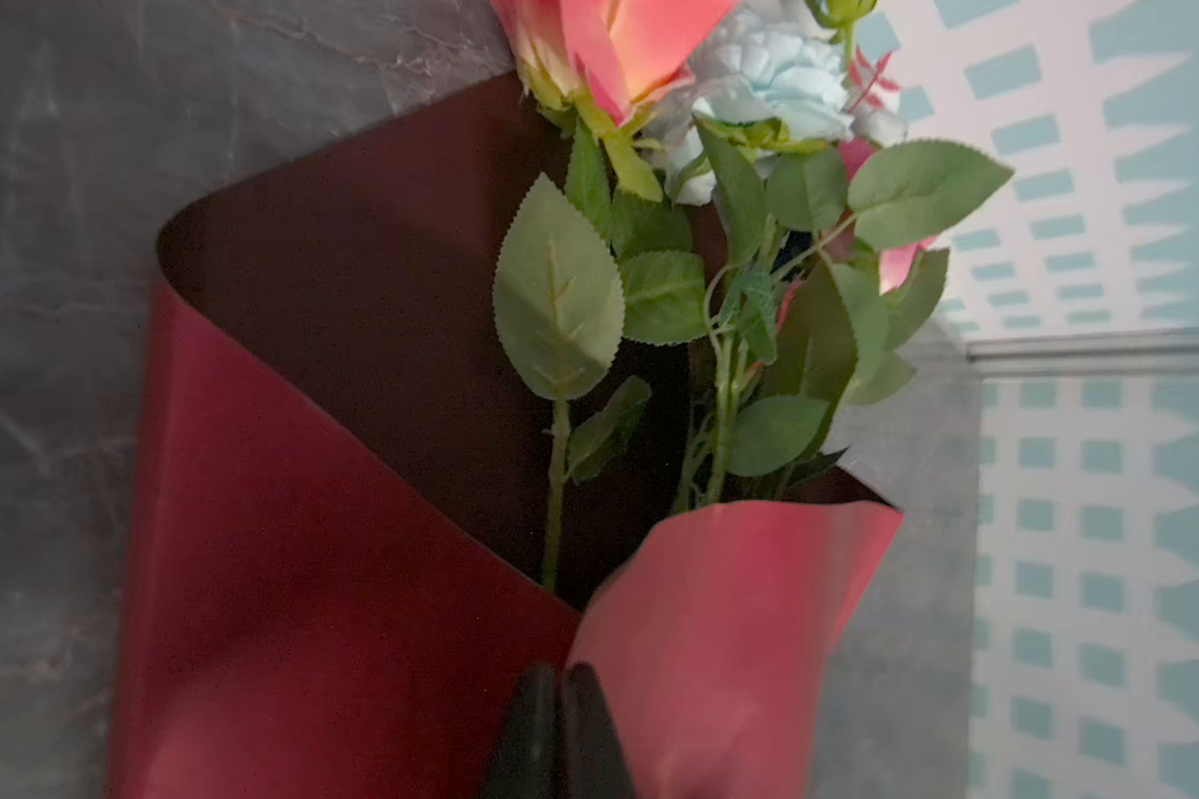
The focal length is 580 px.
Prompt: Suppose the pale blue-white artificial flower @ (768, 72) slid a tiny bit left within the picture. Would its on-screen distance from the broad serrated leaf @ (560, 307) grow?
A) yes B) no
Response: B

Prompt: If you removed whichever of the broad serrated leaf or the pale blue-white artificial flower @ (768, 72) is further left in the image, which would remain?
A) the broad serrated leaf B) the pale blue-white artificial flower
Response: B

